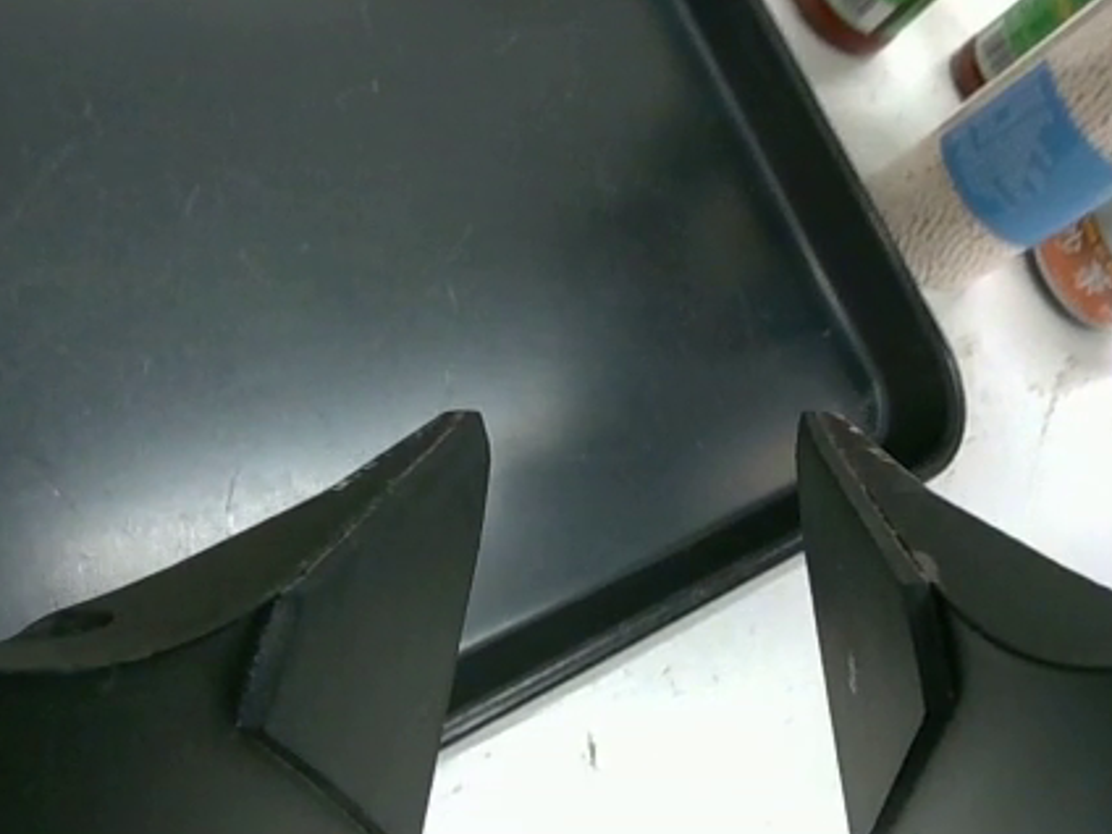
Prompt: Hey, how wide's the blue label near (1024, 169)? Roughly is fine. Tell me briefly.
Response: I'd put it at 5 cm.

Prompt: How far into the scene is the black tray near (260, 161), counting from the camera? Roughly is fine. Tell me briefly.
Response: The depth is 27 cm.

